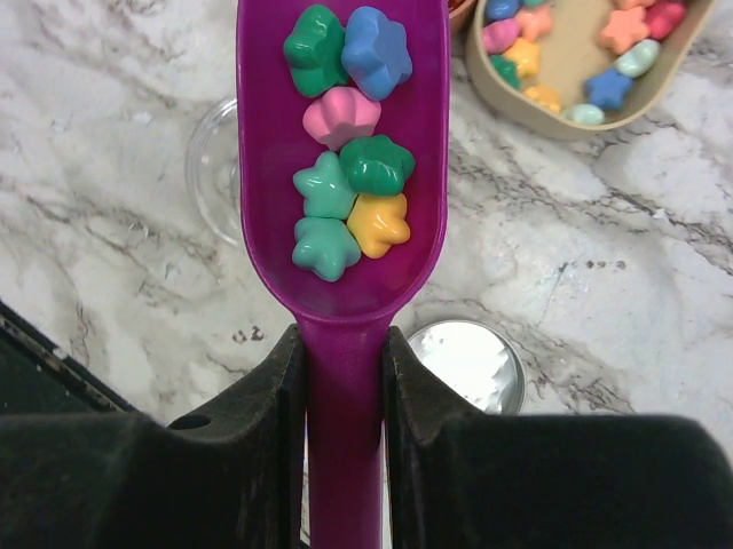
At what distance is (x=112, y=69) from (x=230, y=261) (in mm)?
137

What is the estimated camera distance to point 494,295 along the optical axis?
27.9cm

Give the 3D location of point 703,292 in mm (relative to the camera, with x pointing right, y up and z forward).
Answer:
(206, -9, 274)

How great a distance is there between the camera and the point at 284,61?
0.133m

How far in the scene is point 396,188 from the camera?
0.138 meters

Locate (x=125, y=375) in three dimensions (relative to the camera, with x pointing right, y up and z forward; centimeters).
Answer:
(-16.1, -6.5, 29.4)

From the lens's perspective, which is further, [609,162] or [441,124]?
[609,162]

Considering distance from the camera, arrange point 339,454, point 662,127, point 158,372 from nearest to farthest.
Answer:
point 339,454
point 662,127
point 158,372

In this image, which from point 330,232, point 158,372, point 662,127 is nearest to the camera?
point 330,232

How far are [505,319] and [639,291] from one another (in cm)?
8.4

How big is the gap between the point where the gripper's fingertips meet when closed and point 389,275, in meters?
0.026

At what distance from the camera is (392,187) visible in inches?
5.43

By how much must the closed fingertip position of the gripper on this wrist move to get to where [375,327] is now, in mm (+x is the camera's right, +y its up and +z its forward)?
(7, 6, -24)

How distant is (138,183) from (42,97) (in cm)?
7.8

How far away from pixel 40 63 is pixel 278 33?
0.234 metres

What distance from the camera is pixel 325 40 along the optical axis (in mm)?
125

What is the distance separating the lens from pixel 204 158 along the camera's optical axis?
0.275m

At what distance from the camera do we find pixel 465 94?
266 mm

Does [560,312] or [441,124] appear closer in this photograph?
[441,124]

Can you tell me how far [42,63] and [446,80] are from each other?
0.277 meters

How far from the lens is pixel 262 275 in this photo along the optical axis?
0.130 meters

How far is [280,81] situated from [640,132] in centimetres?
23.0

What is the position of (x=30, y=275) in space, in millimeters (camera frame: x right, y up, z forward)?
(-221, 2, 288)

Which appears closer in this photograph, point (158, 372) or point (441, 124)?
point (441, 124)

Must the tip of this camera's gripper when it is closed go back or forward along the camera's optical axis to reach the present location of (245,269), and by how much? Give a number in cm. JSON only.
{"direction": "forward", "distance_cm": 13.3}

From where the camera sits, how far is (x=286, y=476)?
89 millimetres

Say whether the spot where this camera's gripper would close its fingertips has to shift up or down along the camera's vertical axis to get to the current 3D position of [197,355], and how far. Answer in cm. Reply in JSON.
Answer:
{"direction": "down", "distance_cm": 3.1}
